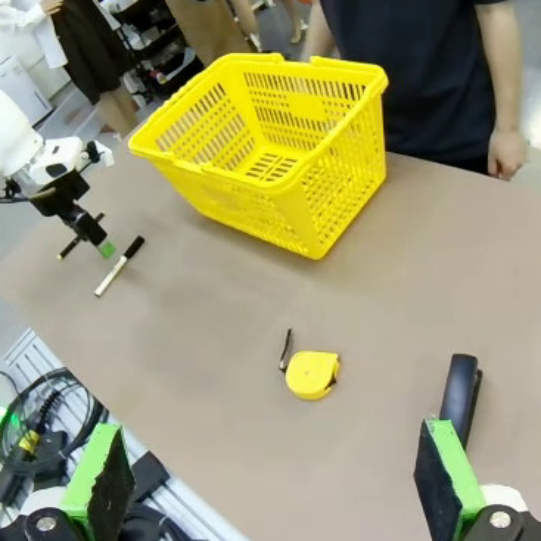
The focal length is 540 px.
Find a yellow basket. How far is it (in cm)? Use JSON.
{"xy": [270, 142], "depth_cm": 97.0}
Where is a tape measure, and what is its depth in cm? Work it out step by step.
Position in the image: (310, 375)
Endpoints: (286, 374), (335, 377)
Apparent size = √((335 − 286)² + (377 − 374)²) = 49 px
Actual size ≈ 6.1 cm
Depth = focal length × actual size ÷ apparent size = 540 × 6.1 ÷ 49 = 67.2 cm
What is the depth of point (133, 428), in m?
0.704
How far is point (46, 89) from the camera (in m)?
4.234
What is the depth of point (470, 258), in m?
0.672
